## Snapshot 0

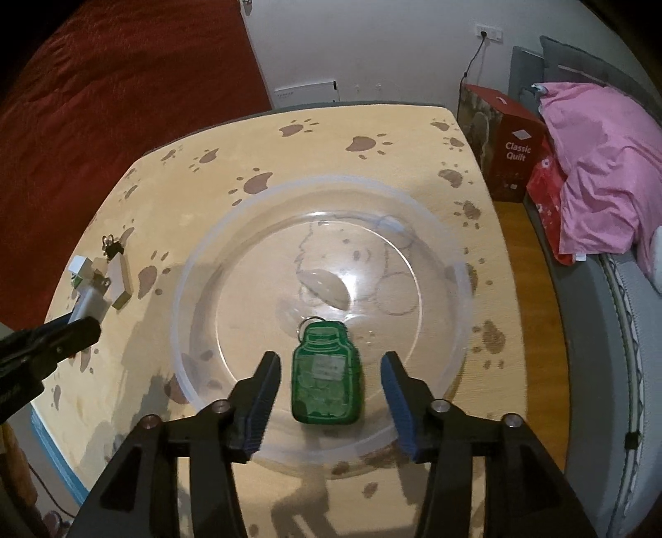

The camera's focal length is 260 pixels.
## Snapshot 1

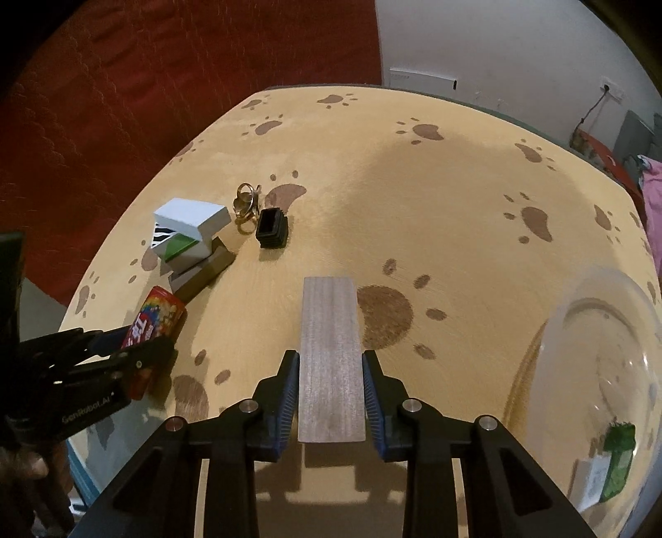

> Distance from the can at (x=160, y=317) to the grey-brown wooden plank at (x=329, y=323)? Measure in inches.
5.1
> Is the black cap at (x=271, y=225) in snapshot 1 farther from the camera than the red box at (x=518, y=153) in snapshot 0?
No.
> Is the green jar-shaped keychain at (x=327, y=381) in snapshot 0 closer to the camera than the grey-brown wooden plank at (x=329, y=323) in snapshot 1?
No.
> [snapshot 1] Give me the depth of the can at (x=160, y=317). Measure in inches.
6.2
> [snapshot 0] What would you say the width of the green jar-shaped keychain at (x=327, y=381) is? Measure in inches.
1.7
